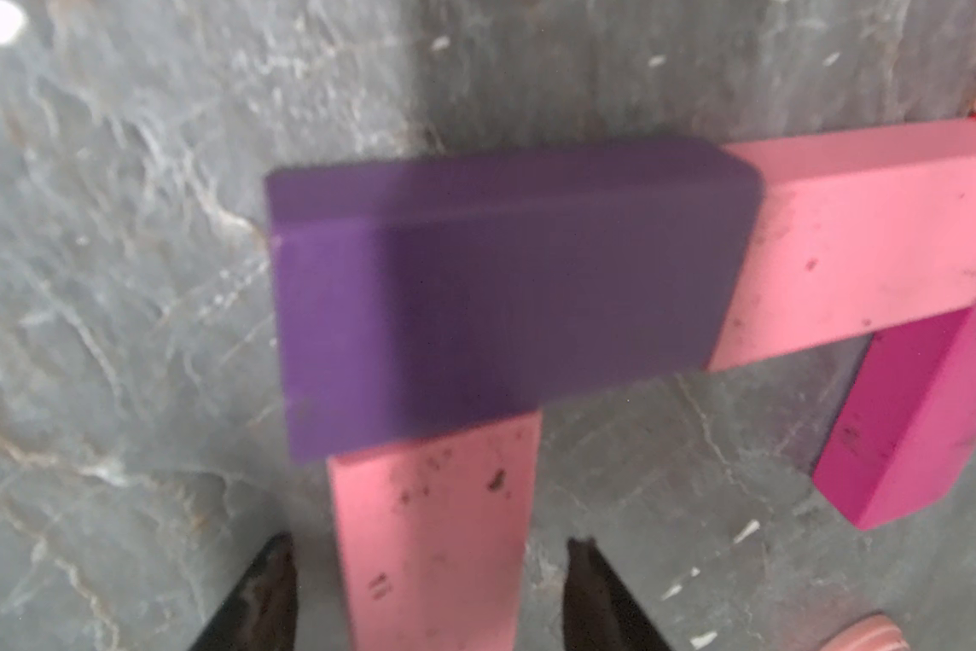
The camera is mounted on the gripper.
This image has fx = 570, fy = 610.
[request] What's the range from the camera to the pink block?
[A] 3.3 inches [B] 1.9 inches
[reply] A
